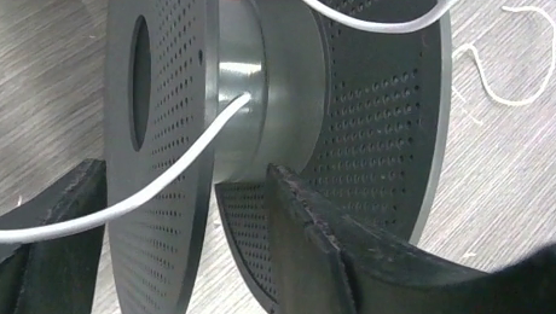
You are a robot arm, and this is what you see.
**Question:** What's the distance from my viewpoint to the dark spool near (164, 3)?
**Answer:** 15.2 centimeters.

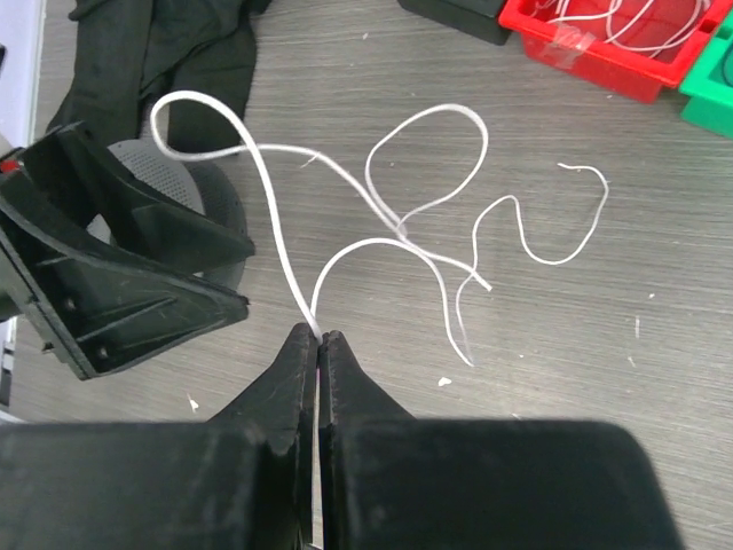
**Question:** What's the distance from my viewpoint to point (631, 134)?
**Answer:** 38.5 centimeters.

